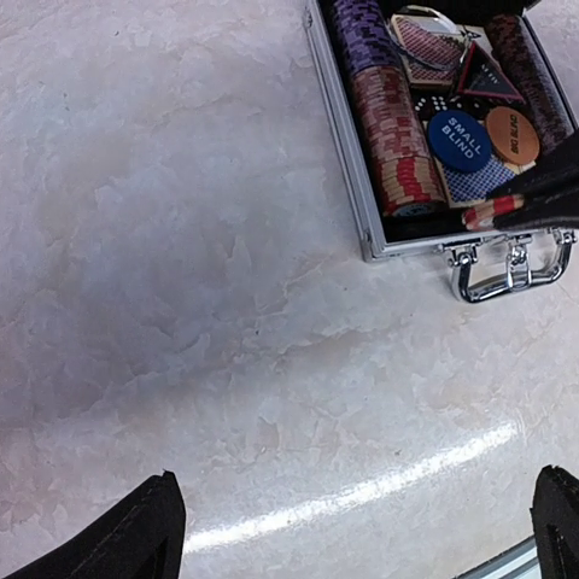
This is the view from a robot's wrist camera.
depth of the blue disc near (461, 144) Maybe 0.269 meters.
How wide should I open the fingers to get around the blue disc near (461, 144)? The blue disc near (461, 144): about 0.047 meters.
